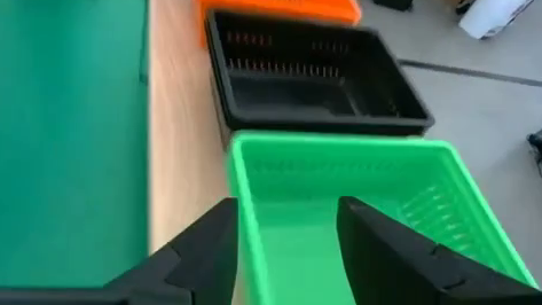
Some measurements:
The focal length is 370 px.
Is the gripper more to the left than the green basket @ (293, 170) is? Write 1 for yes and 0 for no. -> 1
What's the approach-axis offset to the green basket from the fingertips? -> roughly 115 millimeters
